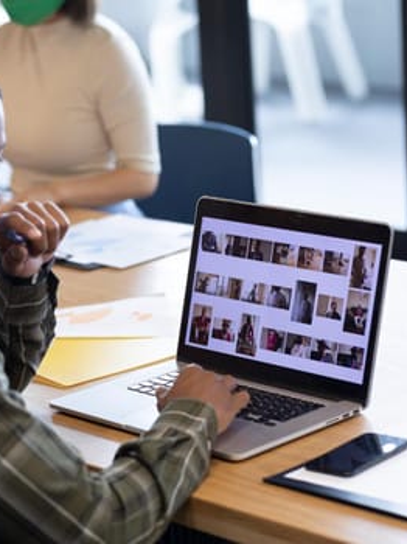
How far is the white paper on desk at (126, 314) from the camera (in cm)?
222.9
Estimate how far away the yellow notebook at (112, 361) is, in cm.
205.9
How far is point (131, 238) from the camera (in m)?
2.678
